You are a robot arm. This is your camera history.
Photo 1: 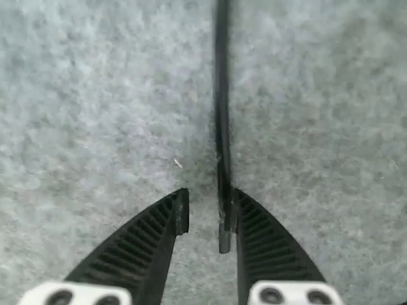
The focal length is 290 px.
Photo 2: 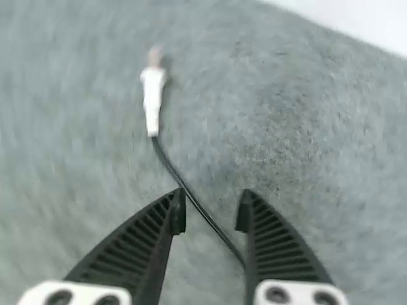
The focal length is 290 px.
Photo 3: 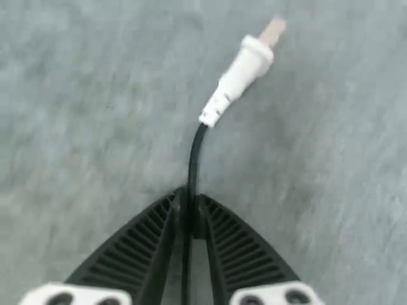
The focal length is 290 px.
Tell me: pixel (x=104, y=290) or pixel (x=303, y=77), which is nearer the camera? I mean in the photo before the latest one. Pixel (x=104, y=290) sits closer.
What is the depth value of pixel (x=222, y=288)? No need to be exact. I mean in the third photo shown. 8 centimetres from the camera.
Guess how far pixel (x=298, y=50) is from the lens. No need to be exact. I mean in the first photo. About 10 centimetres from the camera.
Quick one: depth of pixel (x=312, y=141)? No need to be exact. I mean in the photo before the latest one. It's roughly 23 centimetres from the lens.
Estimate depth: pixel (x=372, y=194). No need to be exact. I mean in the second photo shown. 23 centimetres, roughly.
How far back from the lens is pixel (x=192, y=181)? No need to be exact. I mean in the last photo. Around 14 centimetres.
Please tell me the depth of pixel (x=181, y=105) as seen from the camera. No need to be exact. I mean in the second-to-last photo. Roughly 21 centimetres.
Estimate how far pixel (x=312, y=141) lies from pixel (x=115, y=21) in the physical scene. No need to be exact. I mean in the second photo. My estimate is 17 centimetres.
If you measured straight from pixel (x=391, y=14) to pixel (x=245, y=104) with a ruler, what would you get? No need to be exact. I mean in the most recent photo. approx 9 centimetres
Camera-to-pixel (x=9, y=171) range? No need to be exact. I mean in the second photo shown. Around 17 centimetres.
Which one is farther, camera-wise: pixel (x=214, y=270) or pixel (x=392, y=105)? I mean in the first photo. Pixel (x=214, y=270) is the farther one.
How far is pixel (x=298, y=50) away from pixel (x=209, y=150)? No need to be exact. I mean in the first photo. About 5 centimetres.
